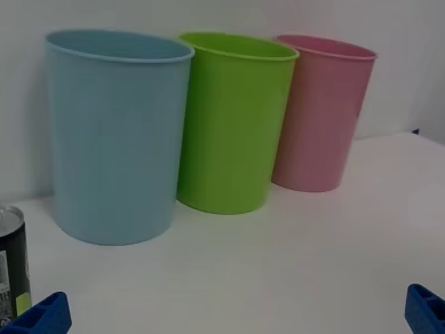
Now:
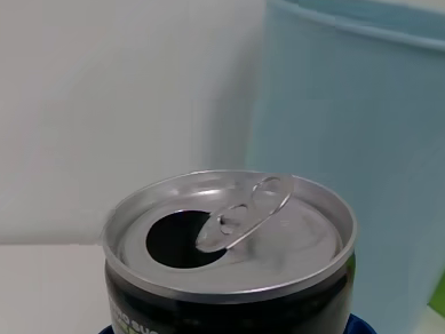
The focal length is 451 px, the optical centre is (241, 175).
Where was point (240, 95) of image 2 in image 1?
[39, 97]
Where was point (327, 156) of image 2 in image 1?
[91, 120]
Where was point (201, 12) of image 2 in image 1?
[3, 48]
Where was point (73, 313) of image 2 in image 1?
out of view
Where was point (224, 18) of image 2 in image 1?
[19, 51]
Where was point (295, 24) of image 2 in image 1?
[60, 56]
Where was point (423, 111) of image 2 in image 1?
[129, 91]
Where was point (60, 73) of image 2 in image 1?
out of view
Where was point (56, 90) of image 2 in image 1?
out of view
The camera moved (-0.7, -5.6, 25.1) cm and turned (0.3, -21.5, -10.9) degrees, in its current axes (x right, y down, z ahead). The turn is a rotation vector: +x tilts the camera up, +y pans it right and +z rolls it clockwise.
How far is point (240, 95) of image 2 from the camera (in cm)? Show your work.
Same point in image 1: (39, 97)
Lens distortion: small
With the camera's turn undone = (39, 97) rotated by (-0.3, 21.5, 10.9) degrees = (236, 87)
Disparity in y = 87 − 95 = -8 px, too small to triangulate
Depth by eye ≈ 35.6 cm
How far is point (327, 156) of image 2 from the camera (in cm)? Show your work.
Same point in image 1: (91, 120)
Lens distortion: small
With the camera's turn undone = (91, 120) rotated by (-0.3, 21.5, 10.9) degrees = (277, 114)
Disparity in x = 277 − 327 = -50 px
Pixels from centre = 277 − 241 = 36 px
Depth = (focal length × move right − pixels from centre × move ahead) ÷ disparity = (451 × (-0.7) − 36 × 25.1) ÷ (-50) = (-315.7 − 903.6) ÷ (-50) = -1219.3 ÷ (-50) = 24.4 cm
